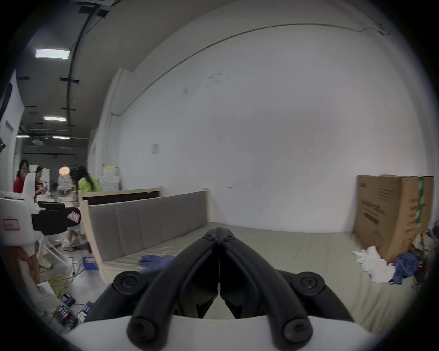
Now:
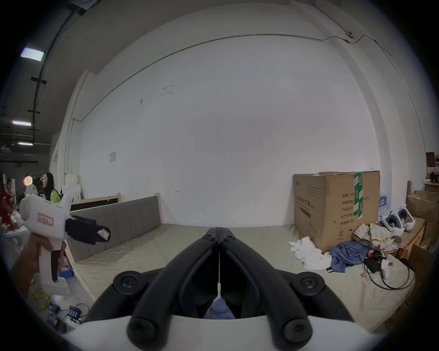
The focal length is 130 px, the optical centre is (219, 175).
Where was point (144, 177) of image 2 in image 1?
[191, 170]
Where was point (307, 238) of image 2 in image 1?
[373, 247]
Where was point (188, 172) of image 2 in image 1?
[244, 166]
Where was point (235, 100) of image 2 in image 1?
[295, 88]
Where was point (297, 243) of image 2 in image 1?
[362, 253]
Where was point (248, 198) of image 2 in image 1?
[311, 199]
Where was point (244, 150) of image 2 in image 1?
[308, 143]
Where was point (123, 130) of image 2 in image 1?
[167, 121]
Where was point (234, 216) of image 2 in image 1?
[293, 220]
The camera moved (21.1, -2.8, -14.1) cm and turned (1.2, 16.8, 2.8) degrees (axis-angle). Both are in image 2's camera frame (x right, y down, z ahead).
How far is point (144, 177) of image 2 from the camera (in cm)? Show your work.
Same point in image 1: (191, 170)
Lens distortion: too large to triangulate
Estimated depth ≈ 157.3 cm
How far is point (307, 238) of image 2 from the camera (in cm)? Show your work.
Same point in image 1: (373, 247)
Lens distortion: too large to triangulate
Estimated depth ≈ 67.6 cm
